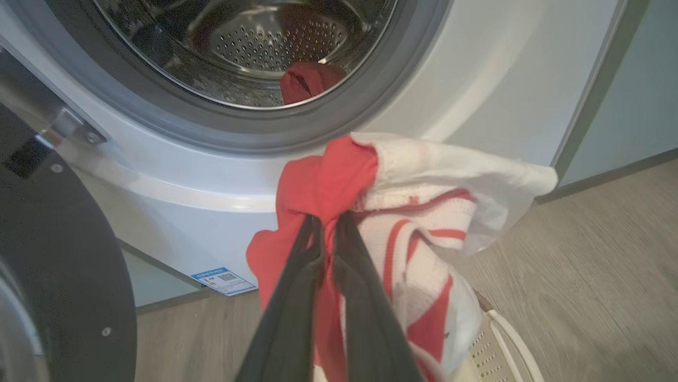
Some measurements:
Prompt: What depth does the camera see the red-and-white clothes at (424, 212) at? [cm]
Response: 10.3 cm

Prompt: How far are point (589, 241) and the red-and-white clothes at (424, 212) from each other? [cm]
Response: 51.8 cm

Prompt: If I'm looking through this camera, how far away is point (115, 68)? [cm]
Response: 21.3 cm

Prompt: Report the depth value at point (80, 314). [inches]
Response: 8.0 in

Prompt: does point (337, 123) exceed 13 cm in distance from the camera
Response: Yes

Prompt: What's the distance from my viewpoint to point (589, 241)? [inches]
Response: 16.7 in

